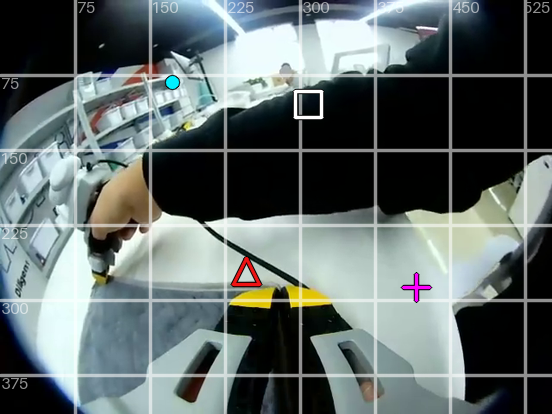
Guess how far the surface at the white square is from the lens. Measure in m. ~0.100m
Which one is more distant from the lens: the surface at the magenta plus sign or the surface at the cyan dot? the surface at the cyan dot
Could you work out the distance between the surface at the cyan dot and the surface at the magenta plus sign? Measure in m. ~4.731m
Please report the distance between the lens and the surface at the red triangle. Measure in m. ~0.160m
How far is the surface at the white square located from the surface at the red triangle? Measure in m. ~0.145m
